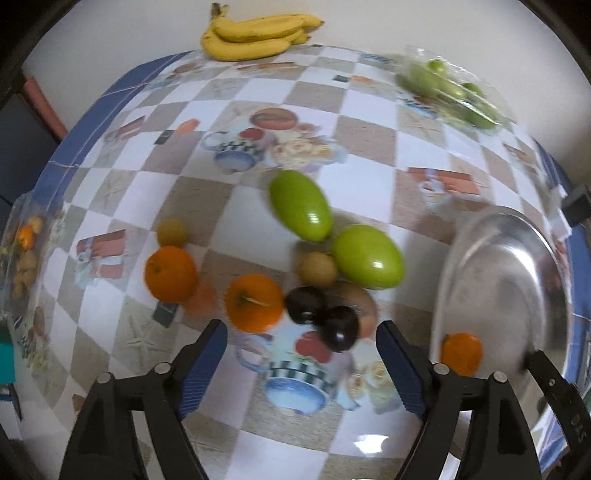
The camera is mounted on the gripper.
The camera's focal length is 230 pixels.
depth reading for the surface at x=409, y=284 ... 15.8 cm
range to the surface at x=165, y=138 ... 20.8 cm
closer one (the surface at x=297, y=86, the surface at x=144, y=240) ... The surface at x=144, y=240
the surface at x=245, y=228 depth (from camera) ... 17.2 cm
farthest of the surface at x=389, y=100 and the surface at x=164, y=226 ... The surface at x=389, y=100
